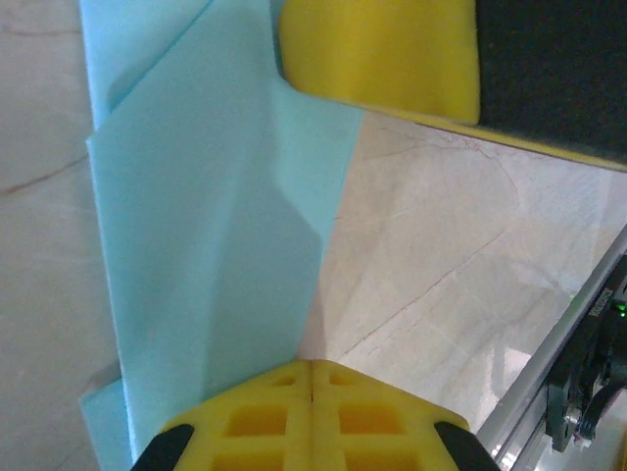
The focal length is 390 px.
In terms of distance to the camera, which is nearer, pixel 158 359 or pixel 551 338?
pixel 158 359

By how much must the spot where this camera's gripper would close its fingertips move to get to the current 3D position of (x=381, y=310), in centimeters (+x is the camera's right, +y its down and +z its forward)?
(2.1, -1.4, 2.0)

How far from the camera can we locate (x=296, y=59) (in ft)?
0.232

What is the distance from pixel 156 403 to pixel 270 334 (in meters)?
0.027

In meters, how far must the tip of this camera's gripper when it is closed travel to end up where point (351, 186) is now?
0.049

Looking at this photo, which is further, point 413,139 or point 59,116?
point 413,139

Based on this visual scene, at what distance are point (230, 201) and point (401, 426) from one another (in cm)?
5.1

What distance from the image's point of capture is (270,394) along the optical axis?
74 mm

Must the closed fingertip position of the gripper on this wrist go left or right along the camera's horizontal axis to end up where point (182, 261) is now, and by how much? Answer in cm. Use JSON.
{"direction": "left", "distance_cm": 2.3}

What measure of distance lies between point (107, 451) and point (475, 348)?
0.144 metres

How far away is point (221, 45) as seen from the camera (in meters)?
0.066

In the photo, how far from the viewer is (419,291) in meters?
0.126

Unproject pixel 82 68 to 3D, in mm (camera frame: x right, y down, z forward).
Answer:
(-32, -24, 55)

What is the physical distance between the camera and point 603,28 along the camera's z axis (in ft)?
0.142

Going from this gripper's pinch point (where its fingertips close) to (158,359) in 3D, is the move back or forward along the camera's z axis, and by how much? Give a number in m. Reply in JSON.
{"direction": "back", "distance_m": 0.024}

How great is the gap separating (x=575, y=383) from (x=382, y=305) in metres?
0.232

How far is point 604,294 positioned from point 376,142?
0.319 meters

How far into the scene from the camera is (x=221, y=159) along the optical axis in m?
0.071

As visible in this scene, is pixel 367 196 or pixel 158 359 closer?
pixel 158 359

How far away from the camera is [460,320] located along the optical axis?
5.88 inches

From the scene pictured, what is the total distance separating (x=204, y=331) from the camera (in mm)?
75

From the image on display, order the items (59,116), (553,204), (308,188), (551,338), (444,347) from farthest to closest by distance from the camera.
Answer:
(551,338), (553,204), (444,347), (308,188), (59,116)

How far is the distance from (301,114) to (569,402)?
0.287 m

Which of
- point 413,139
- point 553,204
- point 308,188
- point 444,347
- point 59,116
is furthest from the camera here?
point 553,204

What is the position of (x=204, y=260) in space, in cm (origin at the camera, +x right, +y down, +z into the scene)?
(-1.9, 0.4, 7.2)

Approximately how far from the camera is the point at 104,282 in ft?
0.201

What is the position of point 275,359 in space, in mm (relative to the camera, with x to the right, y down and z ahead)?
(-7, 28, 89)
